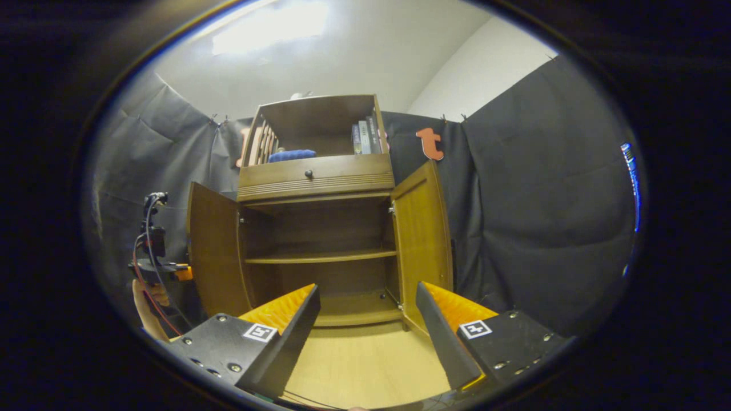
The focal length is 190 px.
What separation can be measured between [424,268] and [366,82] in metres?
2.453

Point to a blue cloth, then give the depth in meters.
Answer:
(291, 155), 0.605 meters

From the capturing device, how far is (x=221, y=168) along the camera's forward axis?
78.4 centimetres

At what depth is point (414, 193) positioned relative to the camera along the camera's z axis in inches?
17.11

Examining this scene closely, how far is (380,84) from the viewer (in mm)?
1865

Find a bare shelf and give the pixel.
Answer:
(320, 258)

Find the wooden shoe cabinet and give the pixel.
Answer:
[314,177]

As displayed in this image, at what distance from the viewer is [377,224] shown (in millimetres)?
947

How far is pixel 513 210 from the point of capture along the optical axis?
82.4 centimetres

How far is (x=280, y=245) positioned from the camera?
2.809 ft

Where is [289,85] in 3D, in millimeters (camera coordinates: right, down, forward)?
(-953, -1743, 1602)

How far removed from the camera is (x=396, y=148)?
3.548 ft

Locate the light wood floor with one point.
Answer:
(365, 359)

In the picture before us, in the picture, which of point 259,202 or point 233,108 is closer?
point 259,202

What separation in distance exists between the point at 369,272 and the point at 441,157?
0.944 metres

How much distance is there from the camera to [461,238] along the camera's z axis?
1.006m

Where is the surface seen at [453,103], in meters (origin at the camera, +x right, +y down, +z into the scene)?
(0.881, -1.220, 1.400)

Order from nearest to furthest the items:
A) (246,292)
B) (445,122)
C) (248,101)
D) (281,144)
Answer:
1. (246,292)
2. (281,144)
3. (445,122)
4. (248,101)

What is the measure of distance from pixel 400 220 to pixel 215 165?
1033 millimetres

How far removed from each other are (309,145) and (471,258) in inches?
50.51

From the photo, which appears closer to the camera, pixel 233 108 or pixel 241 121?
pixel 241 121
